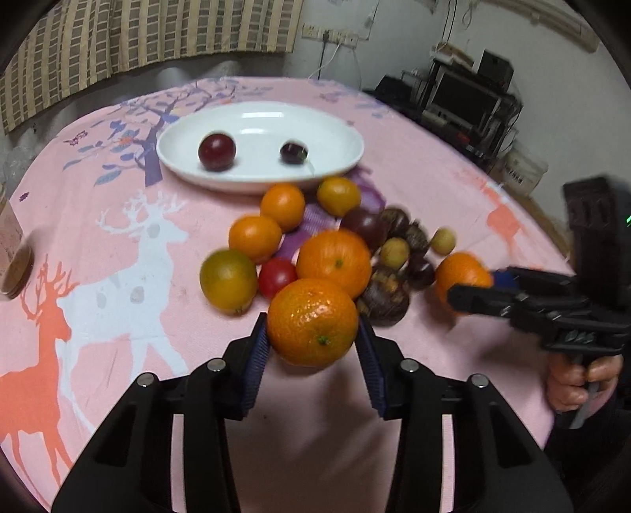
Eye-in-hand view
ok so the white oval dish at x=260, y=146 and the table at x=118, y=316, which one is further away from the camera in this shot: white oval dish
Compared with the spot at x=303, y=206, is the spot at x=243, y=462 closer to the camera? Yes.
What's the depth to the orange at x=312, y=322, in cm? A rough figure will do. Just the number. 10
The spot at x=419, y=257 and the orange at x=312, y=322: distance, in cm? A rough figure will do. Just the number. 12
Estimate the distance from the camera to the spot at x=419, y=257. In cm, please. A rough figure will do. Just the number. 18
